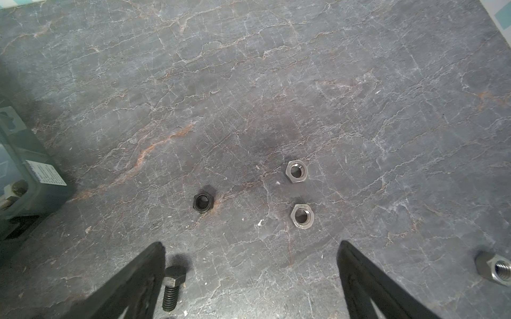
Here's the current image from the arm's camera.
For a robot that picked up the black screw located at column 174, row 277, which way would it carry it to reach the hex nut located at column 297, row 168, left or right in the frame?
A) right
B) left
A)
Select up or down. In the frame, which way is the hex nut located at column 297, row 168 from the black screw located at column 174, row 277?
A) down
B) up
B)
